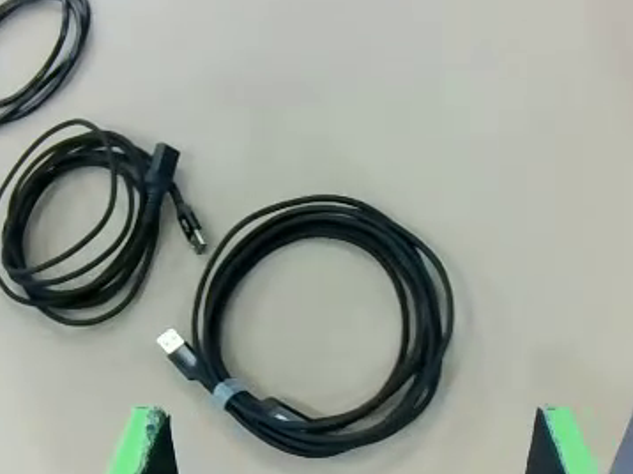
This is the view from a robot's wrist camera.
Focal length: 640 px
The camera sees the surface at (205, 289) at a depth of 39.7 centimetres.
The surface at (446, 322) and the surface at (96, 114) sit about 31.3 centimetres from each other.
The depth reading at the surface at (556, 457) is 11.6 centimetres.
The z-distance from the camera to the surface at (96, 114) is 47.6 centimetres.
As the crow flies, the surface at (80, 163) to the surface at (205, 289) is 15.0 centimetres.
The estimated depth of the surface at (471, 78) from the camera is 41.0 centimetres.
